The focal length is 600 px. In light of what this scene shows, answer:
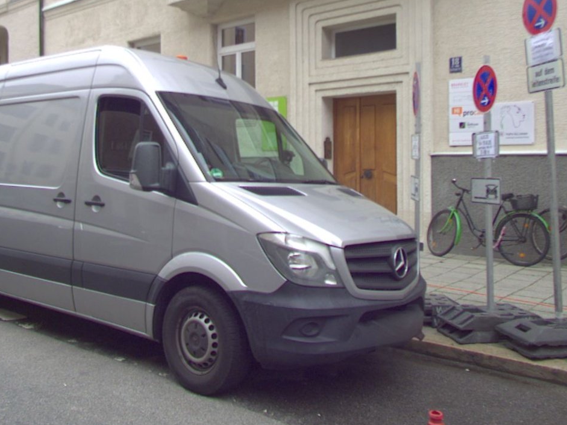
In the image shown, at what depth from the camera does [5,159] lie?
5.44 metres

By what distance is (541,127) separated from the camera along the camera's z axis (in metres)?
8.85

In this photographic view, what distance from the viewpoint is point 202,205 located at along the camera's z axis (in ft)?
13.1

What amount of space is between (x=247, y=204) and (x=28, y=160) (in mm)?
2520

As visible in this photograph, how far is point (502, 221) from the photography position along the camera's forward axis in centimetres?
894

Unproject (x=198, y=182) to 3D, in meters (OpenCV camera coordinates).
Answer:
(-0.58, -0.19, 4.02)

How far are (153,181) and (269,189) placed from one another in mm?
799

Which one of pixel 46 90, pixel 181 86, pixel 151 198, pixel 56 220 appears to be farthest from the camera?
pixel 46 90

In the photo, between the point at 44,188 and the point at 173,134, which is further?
the point at 44,188

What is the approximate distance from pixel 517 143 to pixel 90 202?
21.6ft

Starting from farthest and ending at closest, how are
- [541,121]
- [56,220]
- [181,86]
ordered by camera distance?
[541,121] → [56,220] → [181,86]

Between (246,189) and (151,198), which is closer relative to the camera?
(246,189)

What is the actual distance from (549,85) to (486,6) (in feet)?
15.4

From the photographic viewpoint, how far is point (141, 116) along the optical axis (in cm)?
451

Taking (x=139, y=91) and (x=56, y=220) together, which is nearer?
(x=139, y=91)

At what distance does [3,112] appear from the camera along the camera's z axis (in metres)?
5.62

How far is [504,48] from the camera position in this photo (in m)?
9.02

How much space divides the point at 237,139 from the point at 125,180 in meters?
1.97

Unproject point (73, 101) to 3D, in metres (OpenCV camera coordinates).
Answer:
(-1.79, -0.91, 4.88)

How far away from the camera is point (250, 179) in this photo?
4.06 m

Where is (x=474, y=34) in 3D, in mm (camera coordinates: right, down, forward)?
(2870, -2630, 9272)

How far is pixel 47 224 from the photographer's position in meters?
4.97

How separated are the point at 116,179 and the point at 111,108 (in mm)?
678
